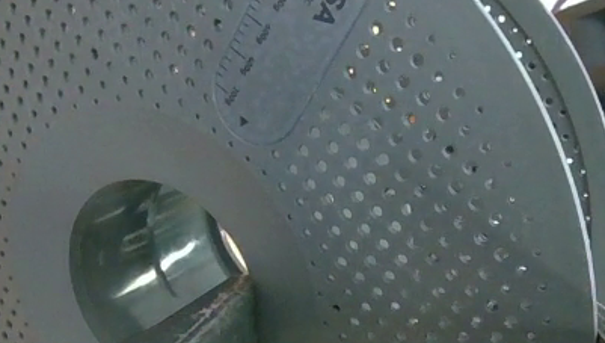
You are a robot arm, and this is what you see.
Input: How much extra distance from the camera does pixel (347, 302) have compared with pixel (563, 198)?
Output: About 24mm
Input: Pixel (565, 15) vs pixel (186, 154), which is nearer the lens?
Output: Pixel (186, 154)
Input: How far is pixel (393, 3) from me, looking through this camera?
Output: About 113mm
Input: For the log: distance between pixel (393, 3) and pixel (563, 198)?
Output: About 44mm
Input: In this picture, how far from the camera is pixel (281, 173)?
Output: About 129mm
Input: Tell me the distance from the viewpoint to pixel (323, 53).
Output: About 120mm
